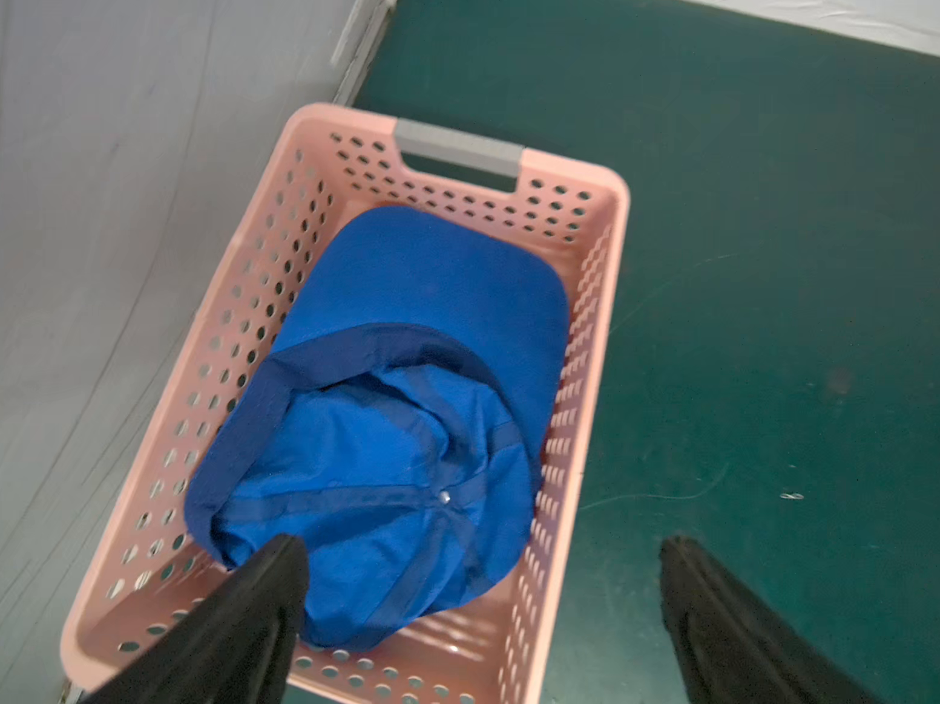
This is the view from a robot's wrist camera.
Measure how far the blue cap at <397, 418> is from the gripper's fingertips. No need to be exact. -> about 7 inches
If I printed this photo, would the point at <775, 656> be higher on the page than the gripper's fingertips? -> no
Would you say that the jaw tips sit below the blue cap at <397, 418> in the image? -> yes
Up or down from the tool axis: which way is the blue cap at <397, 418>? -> down
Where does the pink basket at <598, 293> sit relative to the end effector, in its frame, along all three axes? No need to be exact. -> 3 inches to the right, then 0 inches up, then 6 inches forward
